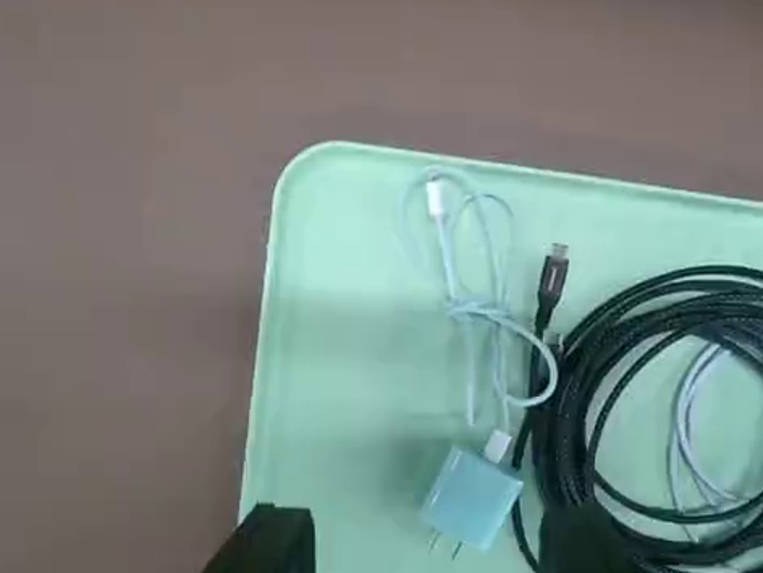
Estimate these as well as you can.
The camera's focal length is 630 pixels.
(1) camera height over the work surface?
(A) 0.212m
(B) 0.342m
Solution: B
